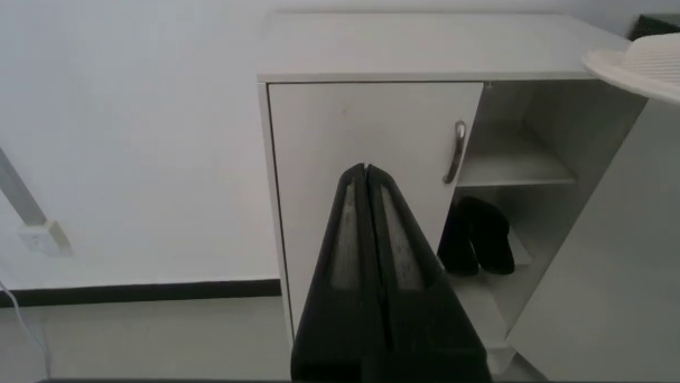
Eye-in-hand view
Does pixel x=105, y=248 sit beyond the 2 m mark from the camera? No.
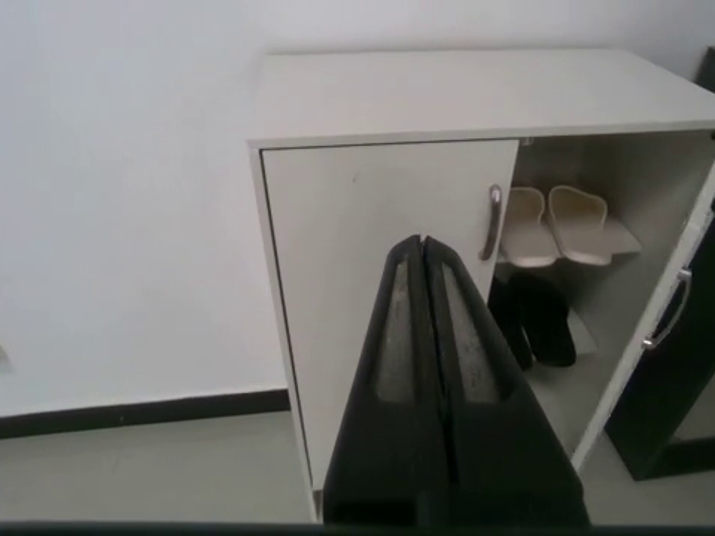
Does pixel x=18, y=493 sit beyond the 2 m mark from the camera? No.
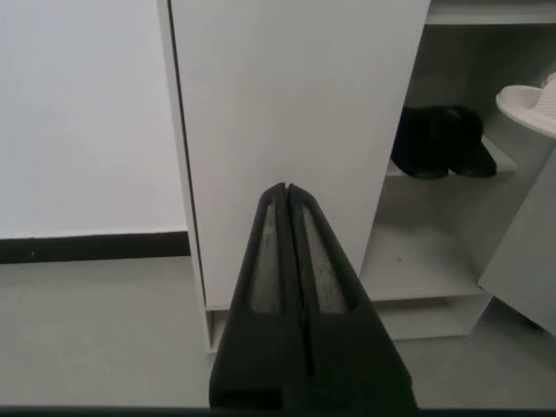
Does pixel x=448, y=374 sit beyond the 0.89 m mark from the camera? No.
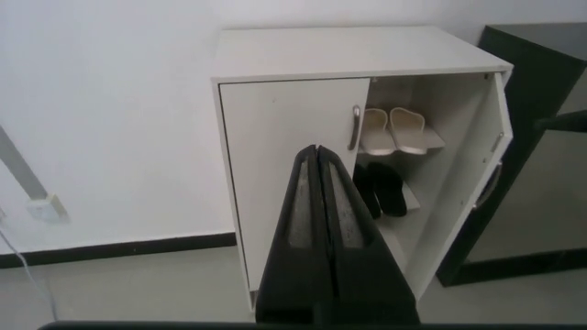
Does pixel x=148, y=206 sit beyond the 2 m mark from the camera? No.
